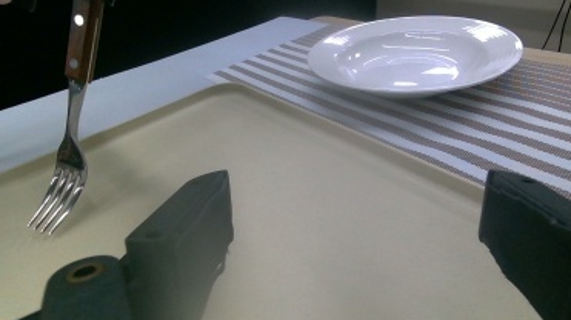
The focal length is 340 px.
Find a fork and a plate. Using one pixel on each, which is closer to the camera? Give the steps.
Fork: at (66, 186), depth ≈ 23.5 cm
Plate: at (411, 56), depth ≈ 38.7 cm
Compare the depths: 23.5 < 38.7
Closer to the camera: fork
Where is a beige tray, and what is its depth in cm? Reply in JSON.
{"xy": [363, 273], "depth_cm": 17.8}
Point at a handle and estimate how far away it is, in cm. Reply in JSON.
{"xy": [86, 6], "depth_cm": 19.1}
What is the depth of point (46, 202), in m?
0.23
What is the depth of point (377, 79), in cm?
35.4
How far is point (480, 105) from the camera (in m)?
0.30
